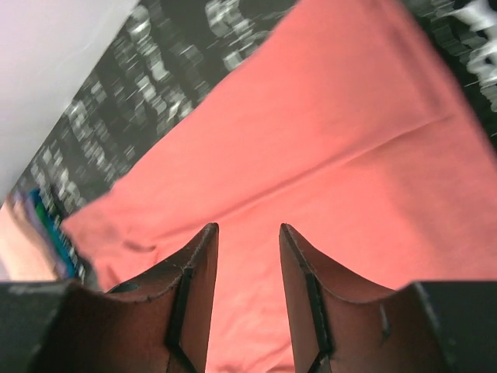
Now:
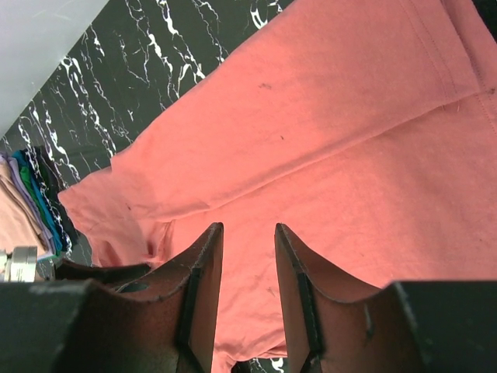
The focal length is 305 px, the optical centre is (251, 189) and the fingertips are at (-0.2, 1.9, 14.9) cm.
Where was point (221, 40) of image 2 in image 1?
[207, 78]
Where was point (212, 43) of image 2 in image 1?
[200, 81]
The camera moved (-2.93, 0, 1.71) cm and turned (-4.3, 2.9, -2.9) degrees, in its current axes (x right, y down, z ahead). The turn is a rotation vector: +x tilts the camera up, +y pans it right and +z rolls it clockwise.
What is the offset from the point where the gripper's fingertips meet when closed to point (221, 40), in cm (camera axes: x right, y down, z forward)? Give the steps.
Match in image 1: (207, 78)
Lens distortion: small
Corrected for the turn = (207, 78) rotated by (4.3, -2.9, 2.9) degrees = (196, 48)
Disparity in x = 196 - 221 = -25 px
Pixels from centre = 196 - 251 = -55 px
Depth = (focal length * move right - pixels from centre * move ahead) / disparity = (305 * (-2.93) - (-55) * 1.71) / (-25) = (-893.65 - (-94.05)) / (-25) = -799.6 / (-25) = 32.0 cm
Right of the camera ≈ -3.2 cm
Down from the camera ≈ -15.8 cm
From the fingertips = (right, down, depth) - fingertips = (-3.2, -15.8, 32.0) - (-0.2, 1.9, 14.9) = (-3.0, -17.7, 17.1) cm
Is that point where the fingertips would close? no
